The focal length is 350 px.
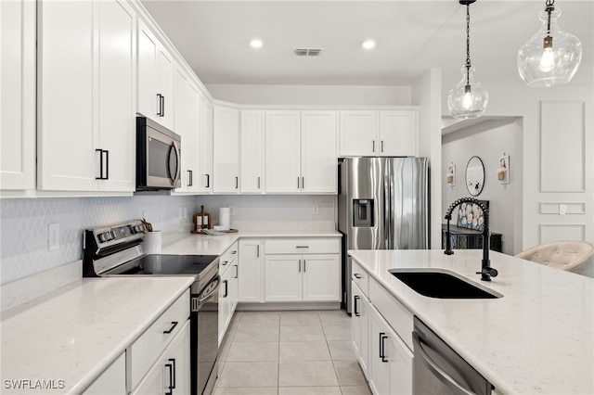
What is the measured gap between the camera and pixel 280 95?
4605 millimetres

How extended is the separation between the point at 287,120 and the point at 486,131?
12.2 feet

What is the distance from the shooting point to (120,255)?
2.22 m

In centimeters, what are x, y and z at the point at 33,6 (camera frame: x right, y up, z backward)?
(-86, 63, -114)

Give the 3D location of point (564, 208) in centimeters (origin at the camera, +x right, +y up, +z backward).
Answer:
(363, -14, -468)

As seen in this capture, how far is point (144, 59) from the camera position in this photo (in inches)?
80.4

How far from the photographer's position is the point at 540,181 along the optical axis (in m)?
4.69

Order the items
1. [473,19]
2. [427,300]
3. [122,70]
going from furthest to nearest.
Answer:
[473,19] → [122,70] → [427,300]

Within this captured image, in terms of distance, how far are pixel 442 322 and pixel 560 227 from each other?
15.1ft

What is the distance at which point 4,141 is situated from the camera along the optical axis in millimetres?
1006

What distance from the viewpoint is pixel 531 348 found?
102cm

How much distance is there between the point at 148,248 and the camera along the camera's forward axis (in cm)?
262

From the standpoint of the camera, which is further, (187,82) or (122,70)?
(187,82)

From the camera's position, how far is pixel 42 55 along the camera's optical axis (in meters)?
1.16

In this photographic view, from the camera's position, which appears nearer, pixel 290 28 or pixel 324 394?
pixel 324 394

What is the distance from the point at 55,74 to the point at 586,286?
250 centimetres

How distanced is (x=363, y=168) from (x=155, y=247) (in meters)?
2.36

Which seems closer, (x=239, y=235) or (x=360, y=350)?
(x=360, y=350)

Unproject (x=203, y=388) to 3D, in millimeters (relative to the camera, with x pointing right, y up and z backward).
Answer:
(-567, -1164, -2100)

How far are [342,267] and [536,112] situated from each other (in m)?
3.40

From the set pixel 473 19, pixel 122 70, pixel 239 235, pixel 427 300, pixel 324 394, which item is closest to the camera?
pixel 427 300

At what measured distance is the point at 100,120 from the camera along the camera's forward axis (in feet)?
5.08

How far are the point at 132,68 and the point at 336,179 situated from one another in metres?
2.85
